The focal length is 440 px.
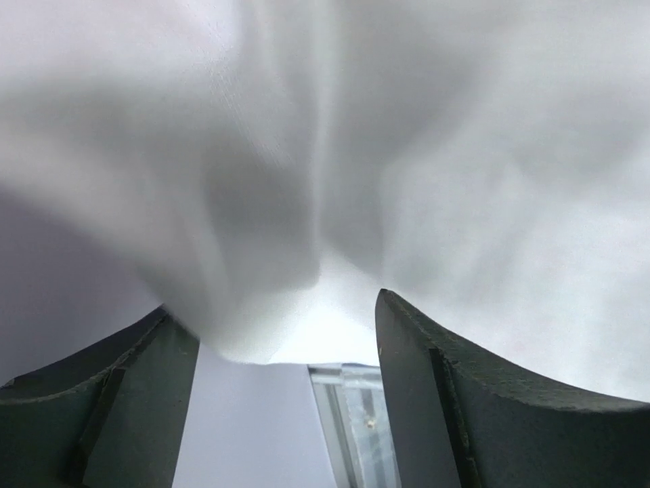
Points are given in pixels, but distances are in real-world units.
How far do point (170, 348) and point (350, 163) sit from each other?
86mm

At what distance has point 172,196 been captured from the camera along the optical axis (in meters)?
0.14

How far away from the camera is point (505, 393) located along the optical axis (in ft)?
0.22

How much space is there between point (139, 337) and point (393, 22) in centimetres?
11.8

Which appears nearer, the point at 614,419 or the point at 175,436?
the point at 614,419

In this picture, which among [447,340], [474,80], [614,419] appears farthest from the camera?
[474,80]

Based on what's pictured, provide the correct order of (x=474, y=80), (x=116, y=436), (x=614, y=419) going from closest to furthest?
(x=614, y=419) < (x=116, y=436) < (x=474, y=80)

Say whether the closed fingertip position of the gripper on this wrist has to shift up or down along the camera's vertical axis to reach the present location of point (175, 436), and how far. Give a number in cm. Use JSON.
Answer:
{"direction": "down", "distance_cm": 3.0}

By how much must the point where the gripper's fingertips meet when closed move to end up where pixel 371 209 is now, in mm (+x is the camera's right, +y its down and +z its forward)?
(29, -33, 16)

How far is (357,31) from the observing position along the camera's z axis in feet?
0.45

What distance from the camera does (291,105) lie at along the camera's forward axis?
13.9cm

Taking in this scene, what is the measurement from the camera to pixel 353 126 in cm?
14.9

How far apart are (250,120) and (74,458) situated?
0.344 feet

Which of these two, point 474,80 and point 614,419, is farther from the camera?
point 474,80

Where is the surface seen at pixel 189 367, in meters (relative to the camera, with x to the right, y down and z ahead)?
(-0.040, 0.037, 0.128)

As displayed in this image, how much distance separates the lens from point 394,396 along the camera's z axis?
12.8 cm

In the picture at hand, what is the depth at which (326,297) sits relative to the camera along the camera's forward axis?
0.17 meters

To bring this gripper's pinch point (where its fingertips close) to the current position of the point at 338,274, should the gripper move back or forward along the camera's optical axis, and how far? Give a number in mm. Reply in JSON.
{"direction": "forward", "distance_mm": 23}

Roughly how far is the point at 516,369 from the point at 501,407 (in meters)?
0.03

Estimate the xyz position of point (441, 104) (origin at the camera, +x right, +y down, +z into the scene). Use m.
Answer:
(0.040, -0.048, 0.156)

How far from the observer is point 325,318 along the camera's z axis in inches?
7.00

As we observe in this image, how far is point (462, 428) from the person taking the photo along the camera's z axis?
0.08 meters

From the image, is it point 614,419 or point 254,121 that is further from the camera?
point 254,121

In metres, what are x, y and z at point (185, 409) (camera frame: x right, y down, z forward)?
(-0.040, 0.047, 0.122)

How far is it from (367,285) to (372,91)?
7.2 cm

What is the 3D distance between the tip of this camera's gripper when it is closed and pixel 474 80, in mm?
101

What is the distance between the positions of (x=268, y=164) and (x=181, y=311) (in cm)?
5.5
